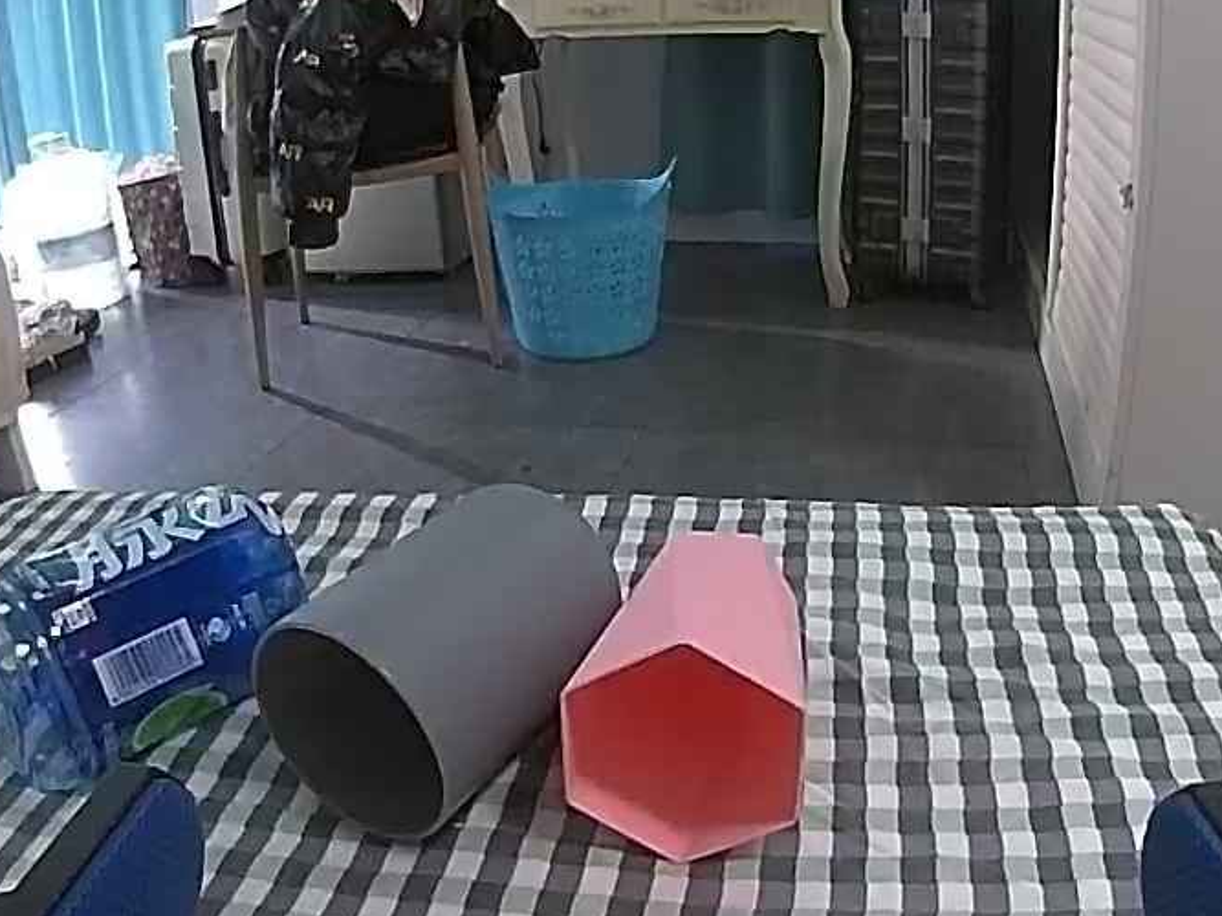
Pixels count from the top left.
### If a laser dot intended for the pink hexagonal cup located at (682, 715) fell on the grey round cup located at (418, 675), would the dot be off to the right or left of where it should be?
left

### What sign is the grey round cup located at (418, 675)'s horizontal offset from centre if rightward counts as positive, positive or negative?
negative

